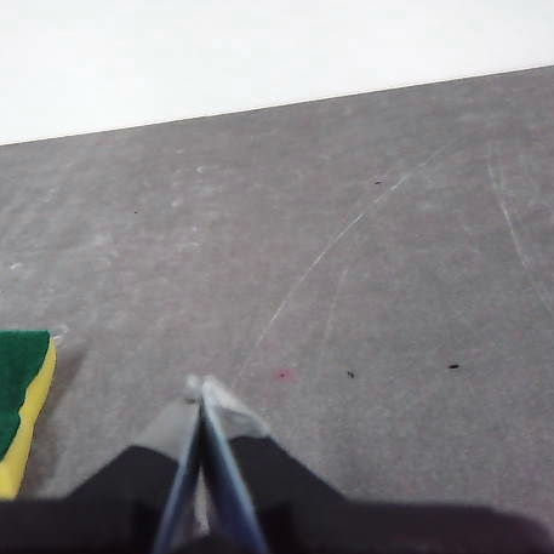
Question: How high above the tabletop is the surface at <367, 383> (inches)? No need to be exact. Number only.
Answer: 0

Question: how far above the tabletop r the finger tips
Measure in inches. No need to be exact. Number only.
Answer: 5

